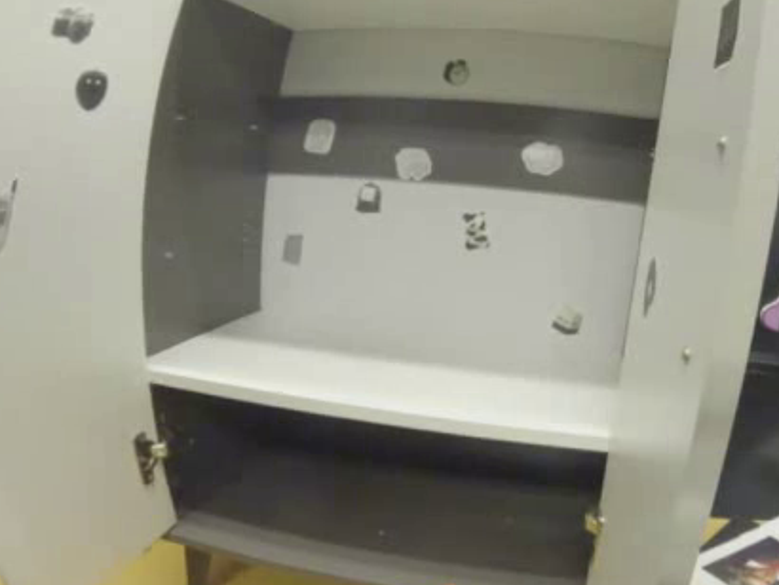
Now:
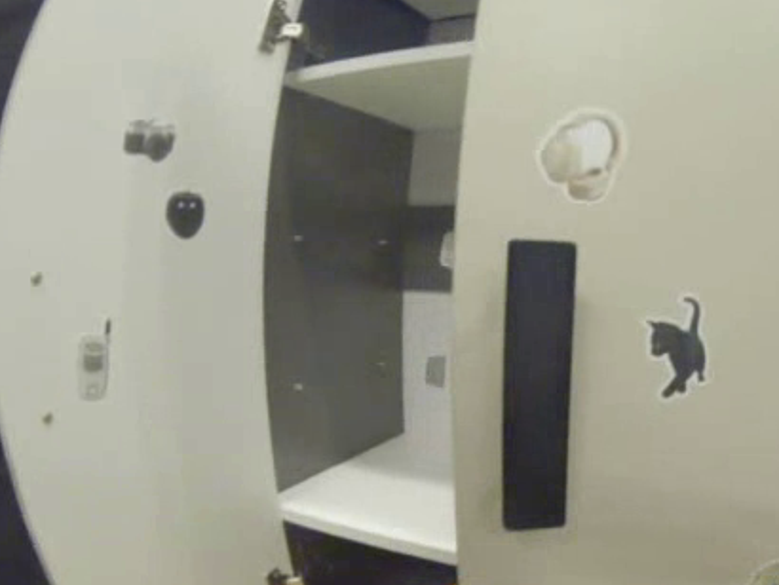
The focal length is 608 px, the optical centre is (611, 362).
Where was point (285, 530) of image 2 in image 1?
[153, 395]
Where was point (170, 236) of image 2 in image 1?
[75, 108]
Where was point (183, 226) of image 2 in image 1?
[87, 101]
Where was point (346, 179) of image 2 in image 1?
[230, 68]
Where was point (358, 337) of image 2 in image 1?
[225, 212]
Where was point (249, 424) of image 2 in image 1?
[124, 288]
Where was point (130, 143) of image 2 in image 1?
[56, 27]
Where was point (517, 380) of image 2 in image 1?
moved
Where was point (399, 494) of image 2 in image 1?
[255, 360]
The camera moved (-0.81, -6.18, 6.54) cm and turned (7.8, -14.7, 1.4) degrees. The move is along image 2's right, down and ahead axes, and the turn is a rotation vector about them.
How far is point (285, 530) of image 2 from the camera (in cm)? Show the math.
Same point in image 1: (153, 395)
Lens distortion: too large to triangulate
Estimated depth ≈ 51.0 cm
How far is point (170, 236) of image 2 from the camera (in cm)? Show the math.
Same point in image 1: (75, 108)
Lens distortion: too large to triangulate
Estimated depth ≈ 34.3 cm
